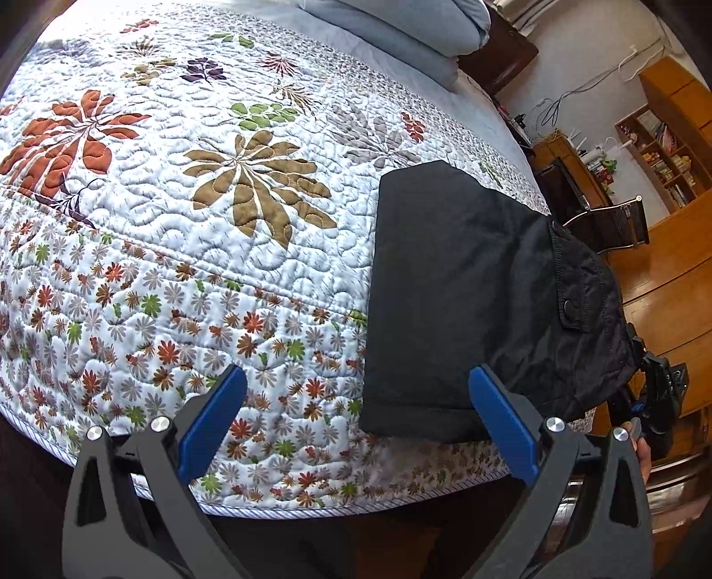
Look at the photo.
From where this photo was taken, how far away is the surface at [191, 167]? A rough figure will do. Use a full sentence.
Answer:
Along the camera's viewing axis, the surface at [191, 167] is 170 mm out.
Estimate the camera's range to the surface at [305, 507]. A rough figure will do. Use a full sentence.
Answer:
The range from the camera to the surface at [305, 507] is 141 mm.
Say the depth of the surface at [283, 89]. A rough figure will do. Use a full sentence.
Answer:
The distance between the lens and the surface at [283, 89] is 287 mm.
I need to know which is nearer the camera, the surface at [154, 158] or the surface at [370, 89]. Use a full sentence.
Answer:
When the surface at [154, 158] and the surface at [370, 89] are compared by distance to the camera, the closer is the surface at [154, 158].
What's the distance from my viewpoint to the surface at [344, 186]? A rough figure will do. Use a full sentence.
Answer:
The surface at [344, 186] is at a depth of 261 mm.
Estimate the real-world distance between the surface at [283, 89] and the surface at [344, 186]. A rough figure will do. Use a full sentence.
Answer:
A straight line from the surface at [283, 89] to the surface at [344, 186] would be 193 mm long.
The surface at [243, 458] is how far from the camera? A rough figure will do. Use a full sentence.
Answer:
Along the camera's viewing axis, the surface at [243, 458] is 131 mm out.
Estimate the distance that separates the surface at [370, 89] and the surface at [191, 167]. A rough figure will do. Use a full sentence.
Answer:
The real-world distance between the surface at [370, 89] and the surface at [191, 167] is approximately 448 mm.
